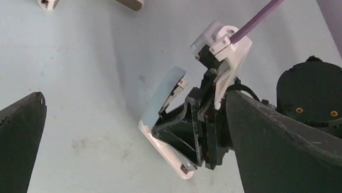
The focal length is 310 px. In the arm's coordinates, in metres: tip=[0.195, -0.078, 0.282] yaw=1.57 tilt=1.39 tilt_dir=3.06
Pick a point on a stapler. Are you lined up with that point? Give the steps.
Stapler: at (165, 103)
Going straight down, the gripper lands at: (46, 173)
Error right in the picture ≈ 0.121 m
Error up in the picture ≈ 0.078 m
Picture right, in the arm's axes = (cos(yaw), sin(yaw)) = (cos(1.57), sin(1.57)) = (0.001, 1.000)
Picture up, in the arm's axes = (-sin(yaw), cos(yaw)) = (-1.000, 0.001)
Move = error right × picture right + error up × picture up = 0.121 × (0.001, 1.000) + 0.078 × (-1.000, 0.001) = (-0.078, 0.121) m
Target = tip + move = (0.195, -0.078) + (-0.078, 0.121) = (0.117, 0.043) m
Distance to move = √((-0.078)² + 0.121²) = 0.144 m
Lined up (within 0.02 m)? 0.144 ≥ 0.02, so no
